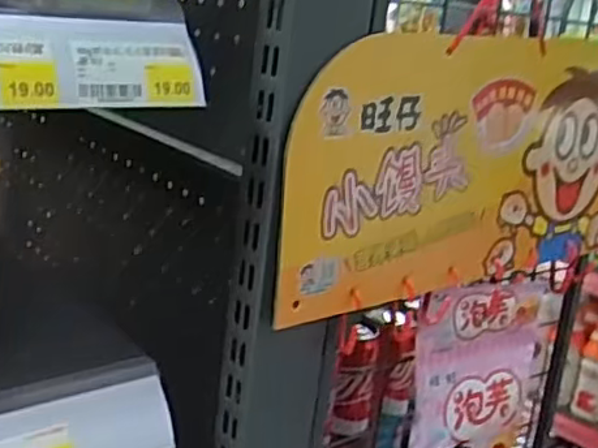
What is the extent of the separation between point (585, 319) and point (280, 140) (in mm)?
1269

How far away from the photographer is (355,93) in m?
0.456

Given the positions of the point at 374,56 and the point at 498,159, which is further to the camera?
the point at 498,159

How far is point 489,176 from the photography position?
1.793 feet

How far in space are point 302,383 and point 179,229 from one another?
20.0cm

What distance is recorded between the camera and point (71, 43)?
0.355m

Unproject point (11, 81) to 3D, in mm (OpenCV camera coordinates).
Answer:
(-120, -60, 334)

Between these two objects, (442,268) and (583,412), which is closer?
(442,268)

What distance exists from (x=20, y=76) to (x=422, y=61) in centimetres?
24.4

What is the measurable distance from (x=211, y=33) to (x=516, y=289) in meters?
0.297

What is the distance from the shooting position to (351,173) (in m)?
0.469

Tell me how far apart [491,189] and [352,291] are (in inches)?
5.18

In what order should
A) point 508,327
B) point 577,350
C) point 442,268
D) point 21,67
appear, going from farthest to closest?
point 577,350 → point 508,327 → point 442,268 → point 21,67

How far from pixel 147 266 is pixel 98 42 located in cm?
37.6

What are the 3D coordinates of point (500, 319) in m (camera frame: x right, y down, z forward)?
(0.150, 0.071, 0.600)

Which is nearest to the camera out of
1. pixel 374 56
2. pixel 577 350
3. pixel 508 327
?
pixel 374 56

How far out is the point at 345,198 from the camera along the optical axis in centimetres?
47.0

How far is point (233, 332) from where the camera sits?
1.593 feet

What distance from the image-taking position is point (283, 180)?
0.441 metres

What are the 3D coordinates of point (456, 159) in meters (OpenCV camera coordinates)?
(0.102, -0.042, 0.523)

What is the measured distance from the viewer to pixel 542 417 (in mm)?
745

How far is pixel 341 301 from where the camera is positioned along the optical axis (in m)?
0.493

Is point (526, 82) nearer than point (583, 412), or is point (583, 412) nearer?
point (526, 82)
